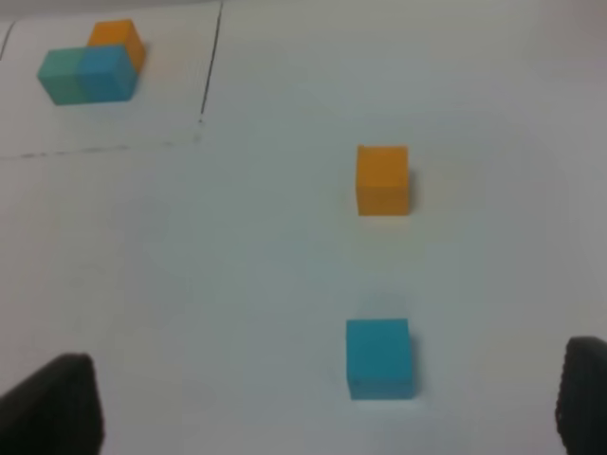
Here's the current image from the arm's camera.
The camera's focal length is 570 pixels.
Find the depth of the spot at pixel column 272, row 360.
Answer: ~37 cm
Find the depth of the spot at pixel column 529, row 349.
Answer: ~35 cm
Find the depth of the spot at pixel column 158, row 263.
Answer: ~42 cm
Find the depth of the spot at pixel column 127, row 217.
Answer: ~45 cm
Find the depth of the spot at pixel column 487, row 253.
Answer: ~39 cm
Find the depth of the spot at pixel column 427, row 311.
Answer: ~37 cm
